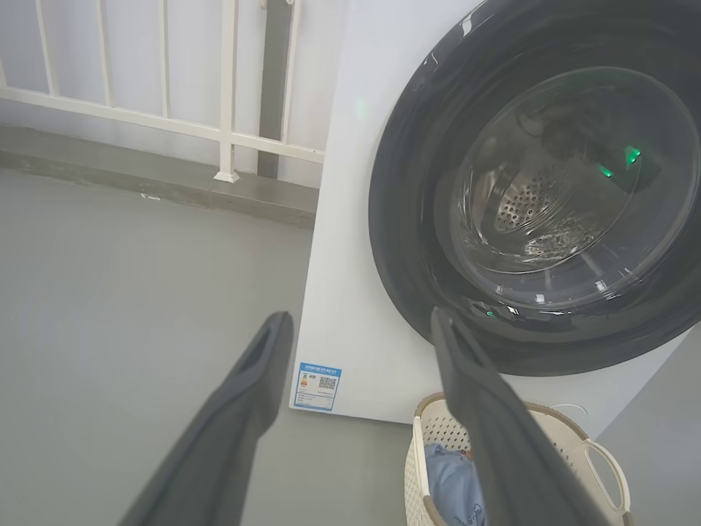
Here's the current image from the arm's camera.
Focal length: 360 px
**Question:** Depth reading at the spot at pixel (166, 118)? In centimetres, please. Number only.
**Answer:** 127.3

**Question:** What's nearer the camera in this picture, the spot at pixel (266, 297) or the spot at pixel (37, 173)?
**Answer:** spot at pixel (266, 297)

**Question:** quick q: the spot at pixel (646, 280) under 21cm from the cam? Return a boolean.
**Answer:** false

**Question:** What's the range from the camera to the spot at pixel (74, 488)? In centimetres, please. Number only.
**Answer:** 47.7

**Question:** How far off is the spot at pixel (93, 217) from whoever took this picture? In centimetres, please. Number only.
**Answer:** 109.9

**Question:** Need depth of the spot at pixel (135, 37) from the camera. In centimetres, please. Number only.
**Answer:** 115.6

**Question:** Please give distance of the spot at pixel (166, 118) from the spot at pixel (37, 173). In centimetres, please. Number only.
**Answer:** 47.8

